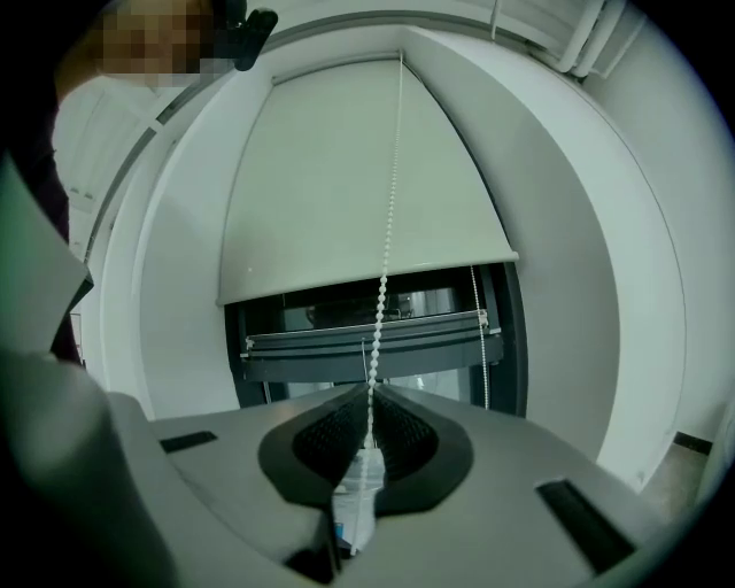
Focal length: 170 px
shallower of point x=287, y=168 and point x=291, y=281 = point x=291, y=281
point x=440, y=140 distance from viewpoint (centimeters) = 39.3
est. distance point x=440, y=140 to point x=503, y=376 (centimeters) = 68.4
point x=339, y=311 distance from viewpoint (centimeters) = 45.0
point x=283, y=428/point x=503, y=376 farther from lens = point x=503, y=376
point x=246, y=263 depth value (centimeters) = 39.5
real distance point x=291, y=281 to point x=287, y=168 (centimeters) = 37.4
